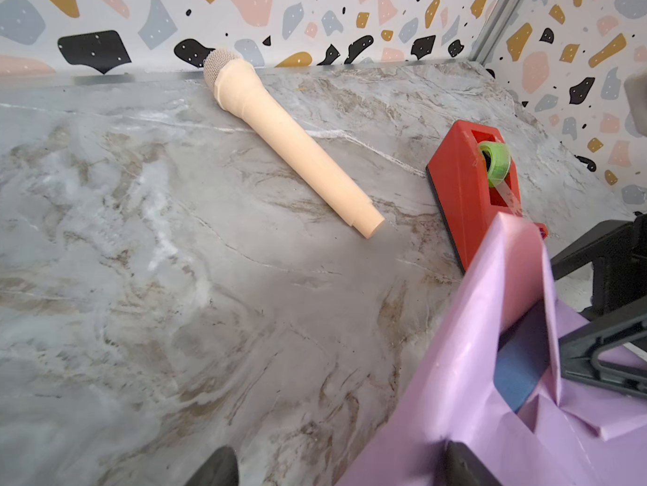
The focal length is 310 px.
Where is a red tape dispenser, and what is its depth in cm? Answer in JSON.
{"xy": [466, 168], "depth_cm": 32.4}
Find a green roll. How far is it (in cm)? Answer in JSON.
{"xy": [494, 150], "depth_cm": 31.1}
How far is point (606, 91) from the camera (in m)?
0.541
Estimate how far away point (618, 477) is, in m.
0.112
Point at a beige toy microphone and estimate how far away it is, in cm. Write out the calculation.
Location: (235, 84)
Opposite edges: (209, 55), (370, 237)
Apparent size = sqrt((370 - 209)**2 + (237 - 55)**2) = 243 px
Physical size ~ 23.1 cm
Distance = focal length * physical size / apparent size = 310 * 23.1 / 243 = 29.5 cm
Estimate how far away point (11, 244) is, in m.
0.214
